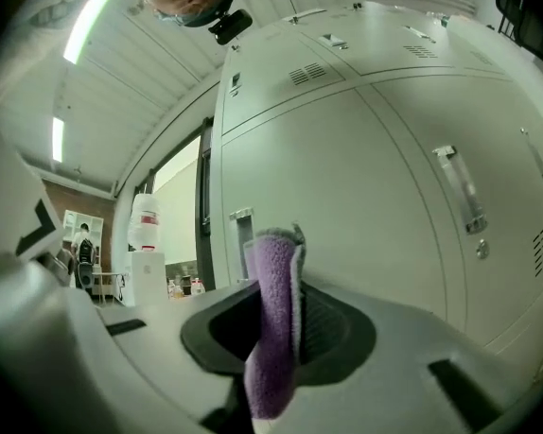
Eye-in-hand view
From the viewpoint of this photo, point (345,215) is 0.14 m away.
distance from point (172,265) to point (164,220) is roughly 0.68 m
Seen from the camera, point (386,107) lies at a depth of 0.13 m.
